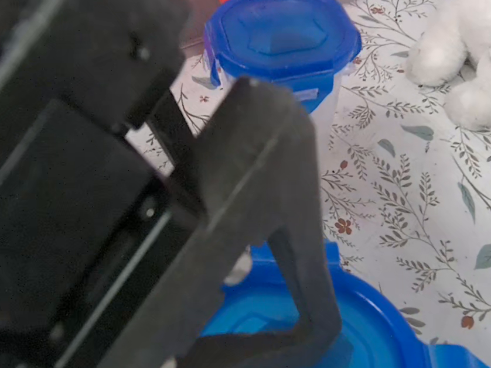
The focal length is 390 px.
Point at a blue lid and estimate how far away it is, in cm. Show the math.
Position in the image: (283, 35)
Edges: (205, 28), (359, 51)
Size in pixels = sqrt((359 - 205)^2 + (51 - 28)^2) = 156 px
True size: about 8.8 cm
Depth = focal length * true size / size in pixels = 390 * 8.8 / 156 = 22.0 cm
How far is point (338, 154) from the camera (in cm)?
36.9
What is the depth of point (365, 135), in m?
0.38
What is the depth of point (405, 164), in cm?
36.1
